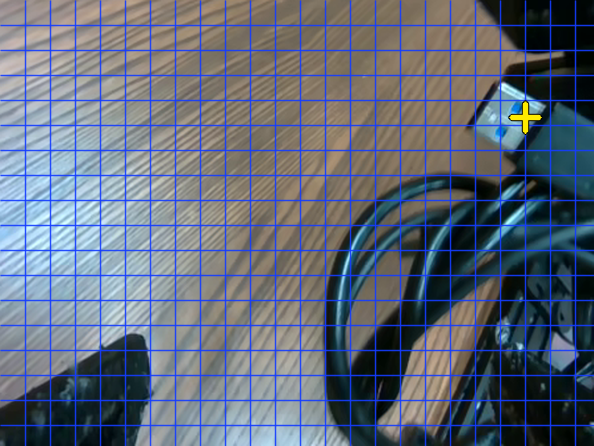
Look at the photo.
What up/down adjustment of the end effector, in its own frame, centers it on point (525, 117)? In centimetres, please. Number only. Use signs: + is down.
-4.2
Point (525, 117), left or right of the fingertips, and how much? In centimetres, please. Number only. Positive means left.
-5.6
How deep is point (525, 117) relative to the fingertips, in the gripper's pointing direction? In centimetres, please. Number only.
4.8
